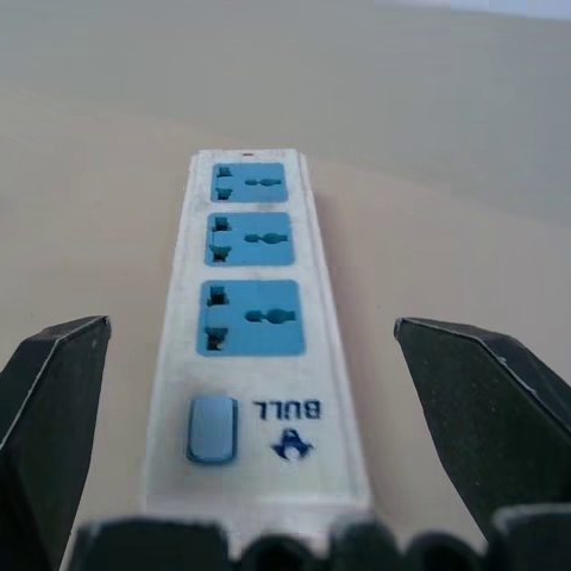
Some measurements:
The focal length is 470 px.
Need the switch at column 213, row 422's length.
I make the switch at column 213, row 422 about 0.7 inches.
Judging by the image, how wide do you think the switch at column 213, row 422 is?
I'd put it at 0.5 inches.
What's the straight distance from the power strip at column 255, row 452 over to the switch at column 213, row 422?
It's about 0.5 inches.
